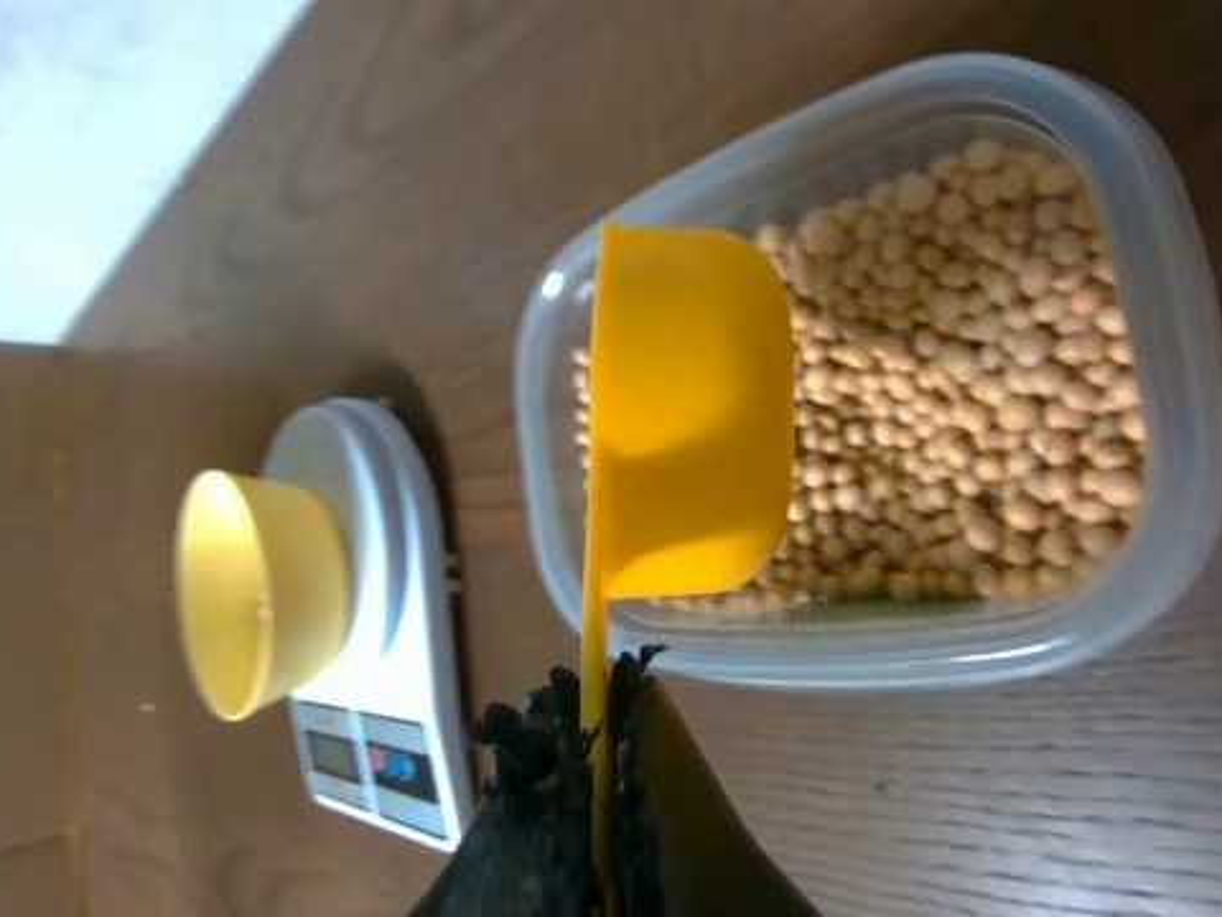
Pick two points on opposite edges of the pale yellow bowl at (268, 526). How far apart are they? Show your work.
Real size: about 10.1 cm
Edges: (263, 480), (263, 704)
Size in pixels = 704 - 480 = 224 px
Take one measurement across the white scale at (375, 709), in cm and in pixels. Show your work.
Real size: about 21.9 cm
Edges: (341, 402), (389, 832)
Size in pixels = sqrt((389 - 341)^2 + (832 - 402)^2) = 433 px
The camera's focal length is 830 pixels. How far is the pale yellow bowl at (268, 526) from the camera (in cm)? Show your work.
Distance = focal length * real size / size in pixels = 830 * 10.1 / 224 = 37.4 cm
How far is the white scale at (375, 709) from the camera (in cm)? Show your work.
Distance = focal length * real size / size in pixels = 830 * 21.9 / 433 = 42.0 cm
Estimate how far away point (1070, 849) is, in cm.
20.3
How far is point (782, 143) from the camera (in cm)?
17.9
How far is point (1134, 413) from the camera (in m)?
0.149
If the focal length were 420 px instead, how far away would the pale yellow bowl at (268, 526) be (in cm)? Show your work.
Distance = focal length * real size / size in pixels = 420 * 10.1 / 224 = 18.9 cm
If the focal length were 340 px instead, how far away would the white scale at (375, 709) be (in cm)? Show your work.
Distance = focal length * real size / size in pixels = 340 * 21.9 / 433 = 17.2 cm
